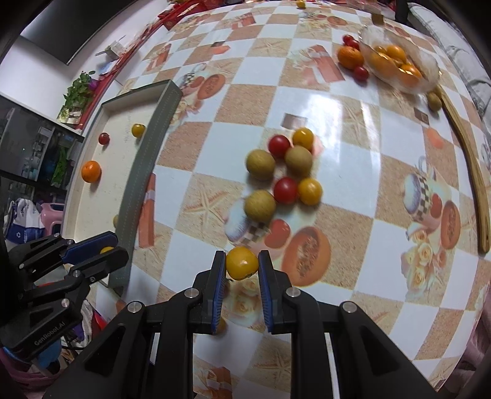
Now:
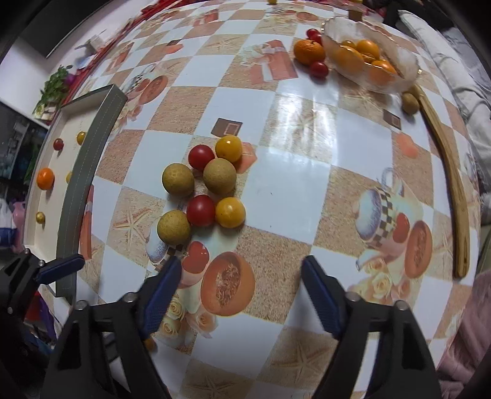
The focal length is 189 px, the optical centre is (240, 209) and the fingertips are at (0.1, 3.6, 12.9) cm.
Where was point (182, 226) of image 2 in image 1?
[271, 202]
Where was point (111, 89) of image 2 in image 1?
[169, 83]
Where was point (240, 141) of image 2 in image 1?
[311, 132]
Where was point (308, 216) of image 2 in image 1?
[368, 195]
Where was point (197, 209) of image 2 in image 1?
[283, 188]
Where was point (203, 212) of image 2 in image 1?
[289, 191]
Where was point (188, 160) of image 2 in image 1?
[268, 148]
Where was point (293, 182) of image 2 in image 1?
[355, 167]
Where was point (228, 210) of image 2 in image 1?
[313, 188]
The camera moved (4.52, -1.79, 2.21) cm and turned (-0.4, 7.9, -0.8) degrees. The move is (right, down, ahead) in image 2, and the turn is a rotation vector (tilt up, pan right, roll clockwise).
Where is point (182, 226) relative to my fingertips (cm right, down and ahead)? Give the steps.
Same point in image 1: (271, 202)
Lens distortion: small
Corrected for the turn = (271, 202) rotated by (0.4, -7.9, 0.8) degrees = (245, 201)
Shift in x = 245 - 182 = 63 px
Pixels from centre = 245 - 240 = 5 px
Depth = (focal length * move right - pixels from centre * move ahead) / shift = (189 * 4.52 - 5 * 2.21) / 63 = (854.28 - 11.05) / 63 = 843.23 / 63 = 13.4 cm
Right of the camera: about -4.3 cm
Down from the camera: about 1.2 cm
From the fingertips = (right, down, depth) - fingertips = (-4.3, 1.2, 13.4) - (0.1, 3.6, 12.9) = (-4.4, -2.4, 0.5) cm
If I closed now, would that point be between the fingertips? no
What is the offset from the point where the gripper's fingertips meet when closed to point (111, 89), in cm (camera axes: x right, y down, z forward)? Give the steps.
Same point in image 1: (169, 83)
Lens distortion: too large to triangulate
Depth by eye: about 16.4 cm
Right of the camera: about -16.7 cm
Down from the camera: about -15.5 cm
From the fingertips = (right, down, depth) - fingertips = (-16.7, -15.5, 16.4) - (0.1, 3.6, 12.9) = (-16.8, -19.1, 3.5) cm
If I closed now, would that point be between the fingertips? no
